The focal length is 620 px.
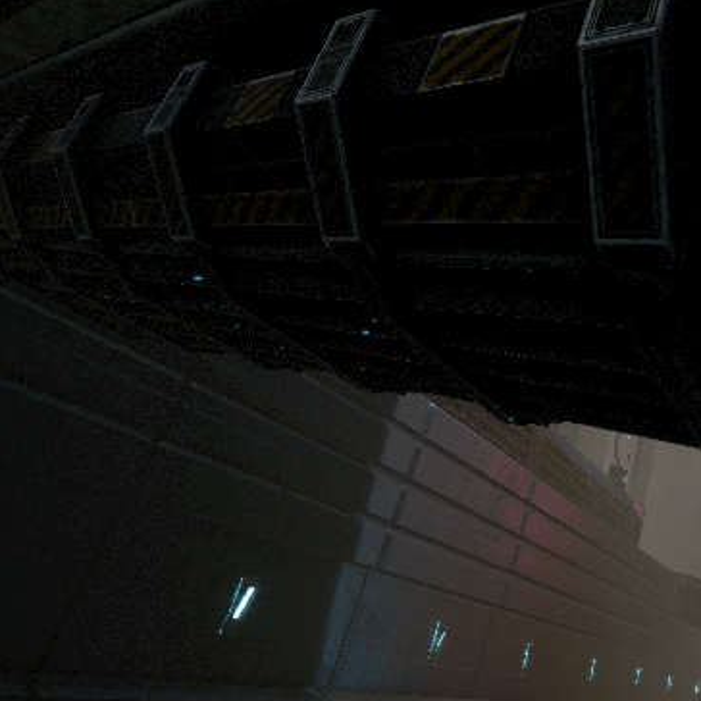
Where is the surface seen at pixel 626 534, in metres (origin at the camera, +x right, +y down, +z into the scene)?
(11.79, 7.64, 26.52)

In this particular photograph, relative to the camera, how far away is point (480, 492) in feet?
52.4

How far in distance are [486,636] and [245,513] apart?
397 inches

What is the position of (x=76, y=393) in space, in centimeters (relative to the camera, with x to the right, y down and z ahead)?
(-346, 49, 829)

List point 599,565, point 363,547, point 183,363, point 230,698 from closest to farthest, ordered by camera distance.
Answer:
point 183,363
point 230,698
point 363,547
point 599,565

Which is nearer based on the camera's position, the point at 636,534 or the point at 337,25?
the point at 337,25

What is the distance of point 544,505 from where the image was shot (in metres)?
18.8

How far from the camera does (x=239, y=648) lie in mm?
11159

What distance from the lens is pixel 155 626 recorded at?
991 cm

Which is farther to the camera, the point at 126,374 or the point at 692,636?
the point at 692,636

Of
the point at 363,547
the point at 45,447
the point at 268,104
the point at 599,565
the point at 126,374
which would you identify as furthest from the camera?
the point at 599,565

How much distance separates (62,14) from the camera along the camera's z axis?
5.34 metres

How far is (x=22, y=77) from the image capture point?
569cm

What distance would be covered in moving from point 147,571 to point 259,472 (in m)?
2.11

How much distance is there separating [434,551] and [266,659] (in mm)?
4637

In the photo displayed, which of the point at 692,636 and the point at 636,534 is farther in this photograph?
the point at 692,636

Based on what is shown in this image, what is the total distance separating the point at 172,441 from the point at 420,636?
868cm

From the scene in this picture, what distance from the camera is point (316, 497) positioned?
12017mm

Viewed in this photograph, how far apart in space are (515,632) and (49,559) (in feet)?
47.0

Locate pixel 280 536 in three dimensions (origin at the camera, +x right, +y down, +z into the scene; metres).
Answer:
(-1.15, 3.09, 11.18)

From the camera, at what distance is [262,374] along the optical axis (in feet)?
34.1

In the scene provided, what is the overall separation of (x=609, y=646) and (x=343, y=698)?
16.2 meters

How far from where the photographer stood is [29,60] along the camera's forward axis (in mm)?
6424
